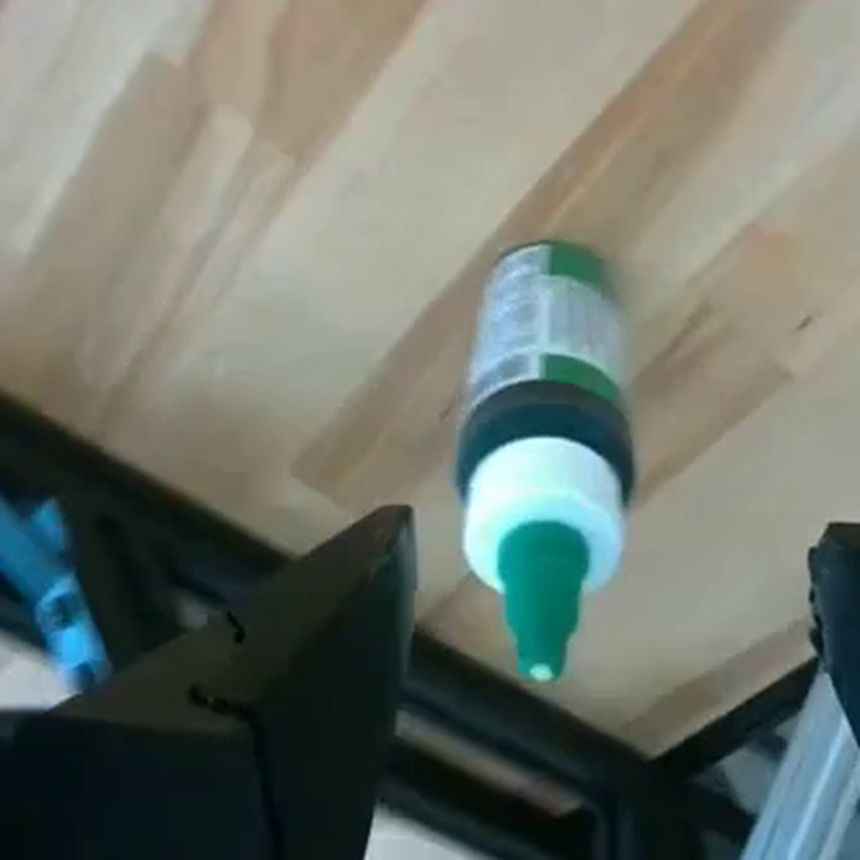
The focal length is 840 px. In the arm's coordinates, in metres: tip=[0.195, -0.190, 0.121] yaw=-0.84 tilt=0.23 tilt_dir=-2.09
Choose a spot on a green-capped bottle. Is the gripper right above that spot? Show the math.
Green-capped bottle: pixel (542, 446)
Spot straight below the gripper: (549, 214)
Gap right in the picture ~ -0.008 m
Gap up in the picture ~ -0.015 m
Picture right, in the arm's axes = (cos(yaw), sin(yaw)) = (cos(-0.84), sin(-0.84)) = (0.667, -0.745)
Picture up, in the arm's axes = (-sin(yaw), cos(yaw)) = (0.745, 0.667)
Move = gap right * picture right + gap up * picture up = -0.008 * (0.667, -0.745) + (-0.015) * (0.745, 0.667) = (-0.017, -0.004) m
Goal = tip + move = (0.195, -0.190) + (-0.017, -0.004) = (0.178, -0.194) m
Length of the move = sqrt((-0.017)**2 + (-0.004)**2) = 0.017 m
Lined up (within 0.02 m)? 0.017 < 0.02, so yes
